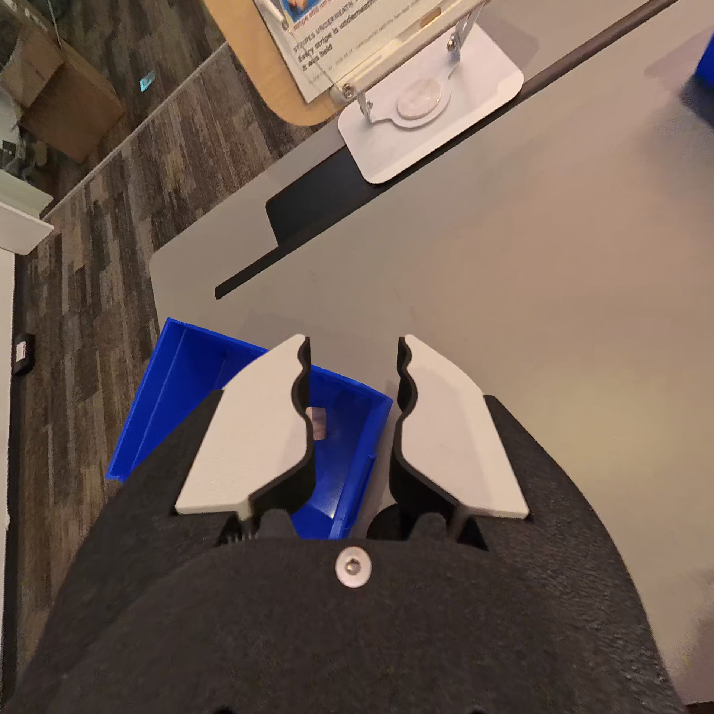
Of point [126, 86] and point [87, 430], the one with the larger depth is point [126, 86].
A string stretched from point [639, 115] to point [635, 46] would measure 0.09 m.
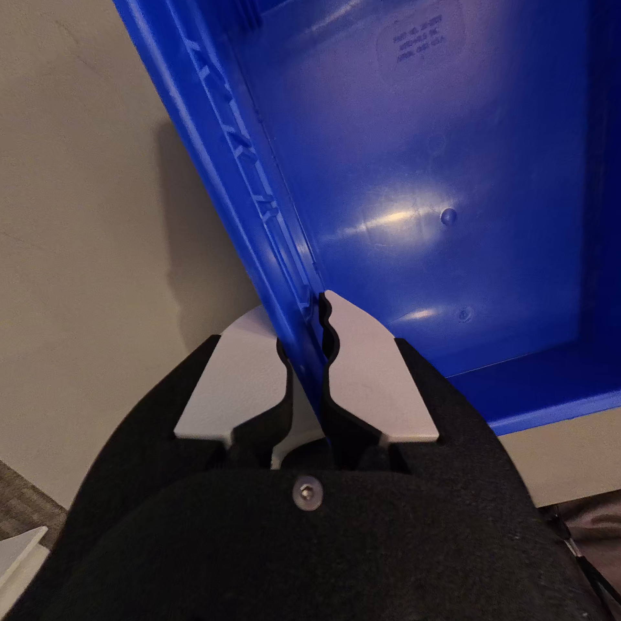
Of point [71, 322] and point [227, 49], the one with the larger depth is point [71, 322].
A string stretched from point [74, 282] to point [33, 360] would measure 0.09 m.
